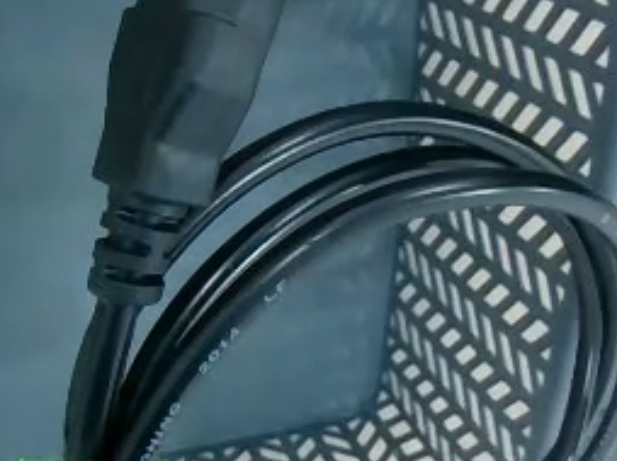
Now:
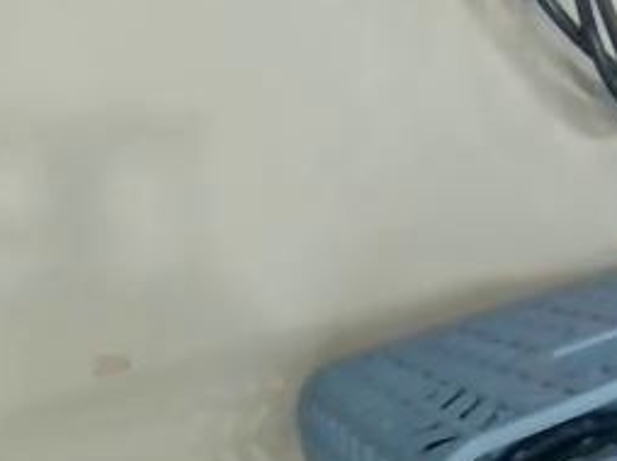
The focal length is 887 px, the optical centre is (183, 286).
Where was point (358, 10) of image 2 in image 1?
out of view
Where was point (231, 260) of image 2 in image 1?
out of view
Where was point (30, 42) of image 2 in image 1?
out of view
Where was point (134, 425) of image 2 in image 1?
out of view
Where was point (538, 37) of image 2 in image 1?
out of view
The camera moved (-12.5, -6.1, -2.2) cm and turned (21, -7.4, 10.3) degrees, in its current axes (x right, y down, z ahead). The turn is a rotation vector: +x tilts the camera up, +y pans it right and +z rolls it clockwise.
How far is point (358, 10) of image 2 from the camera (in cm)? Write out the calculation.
Same point in image 1: out of view, so can't triangulate
Depth ~ 30.8 cm
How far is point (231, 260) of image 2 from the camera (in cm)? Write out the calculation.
Same point in image 1: out of view, so can't triangulate
Depth ~ 31.1 cm
